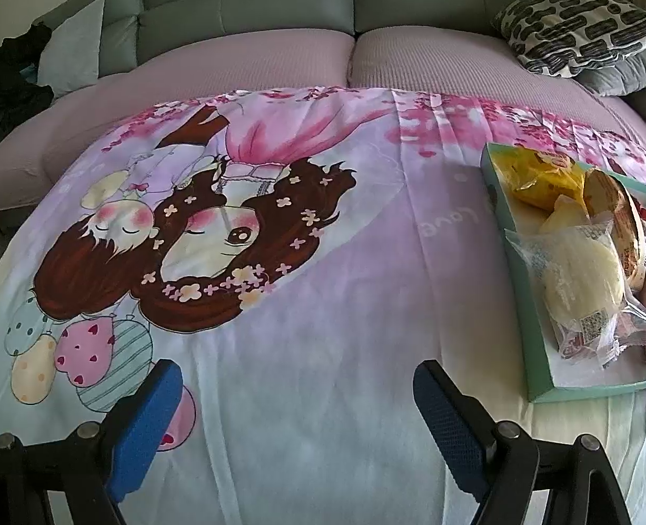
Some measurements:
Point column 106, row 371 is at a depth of 17.9 cm.
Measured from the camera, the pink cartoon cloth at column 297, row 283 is 21.8 cm away.
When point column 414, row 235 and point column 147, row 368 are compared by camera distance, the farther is point column 414, row 235.
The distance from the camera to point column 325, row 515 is 12.8 cm.
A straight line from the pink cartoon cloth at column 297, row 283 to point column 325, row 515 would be 14.7 cm long.
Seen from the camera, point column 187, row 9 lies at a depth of 77.4 cm.
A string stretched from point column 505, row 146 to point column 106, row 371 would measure 38.4 cm.
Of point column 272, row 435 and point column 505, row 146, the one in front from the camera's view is point column 272, row 435.
